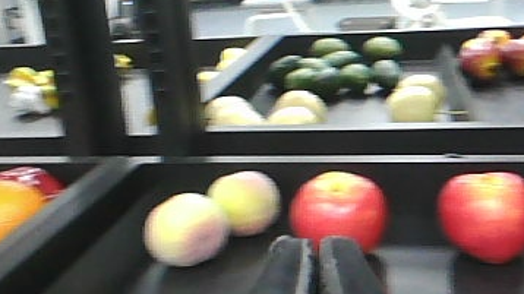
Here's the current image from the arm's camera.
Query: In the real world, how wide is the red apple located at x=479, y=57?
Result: Approximately 7.4 cm.
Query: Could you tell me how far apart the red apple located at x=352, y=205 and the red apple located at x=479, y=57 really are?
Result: That's roughly 73.1 cm.
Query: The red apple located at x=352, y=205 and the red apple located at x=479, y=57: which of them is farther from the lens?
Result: The red apple located at x=479, y=57 is the farther one.
